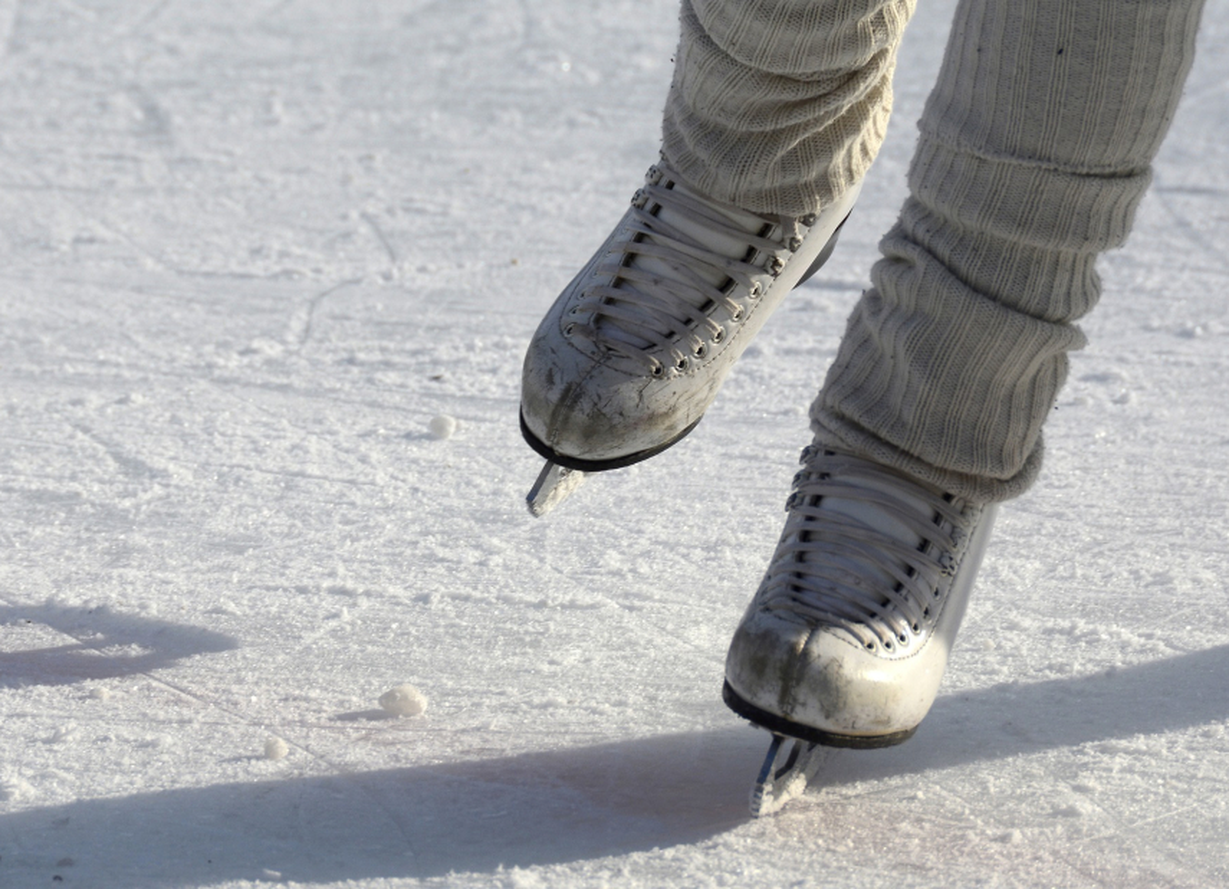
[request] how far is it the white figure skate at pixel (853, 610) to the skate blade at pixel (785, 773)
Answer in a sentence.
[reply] The segment joining the white figure skate at pixel (853, 610) and the skate blade at pixel (785, 773) has a length of 8.1 cm.
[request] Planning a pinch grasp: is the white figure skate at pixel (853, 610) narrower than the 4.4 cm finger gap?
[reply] Nope
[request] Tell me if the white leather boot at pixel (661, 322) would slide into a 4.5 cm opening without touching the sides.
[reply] Nope
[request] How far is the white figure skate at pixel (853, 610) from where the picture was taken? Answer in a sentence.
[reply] The photo places the white figure skate at pixel (853, 610) at a depth of 89.6 cm.
